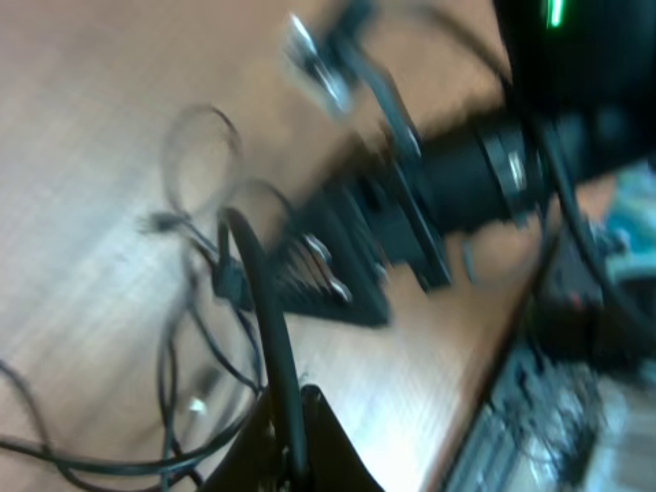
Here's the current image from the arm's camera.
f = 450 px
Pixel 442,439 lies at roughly 16.8 inches from the camera.
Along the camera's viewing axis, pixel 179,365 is 13.7 inches out.
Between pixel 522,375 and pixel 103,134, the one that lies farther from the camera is pixel 522,375.
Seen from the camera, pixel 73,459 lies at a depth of 12.2 inches.
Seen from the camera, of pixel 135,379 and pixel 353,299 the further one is pixel 135,379.
